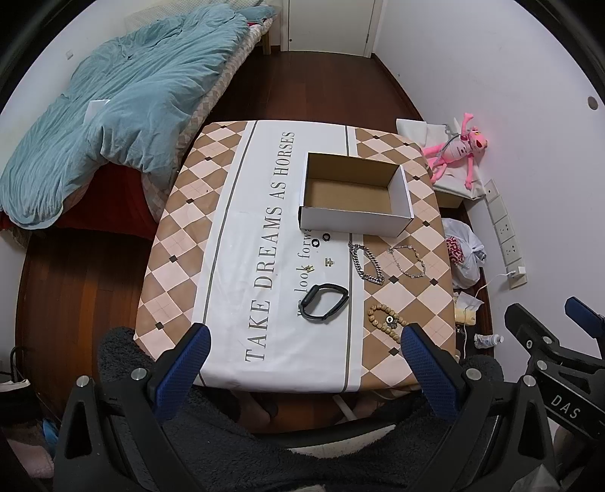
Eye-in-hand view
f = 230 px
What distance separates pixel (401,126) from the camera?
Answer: Somewhere near 35.7 inches.
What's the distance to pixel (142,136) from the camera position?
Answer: It's roughly 14.2 inches from the lens.
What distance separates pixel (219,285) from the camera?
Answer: Around 14.0 inches.
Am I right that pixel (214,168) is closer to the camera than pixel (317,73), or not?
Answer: yes
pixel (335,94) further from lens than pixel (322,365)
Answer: yes
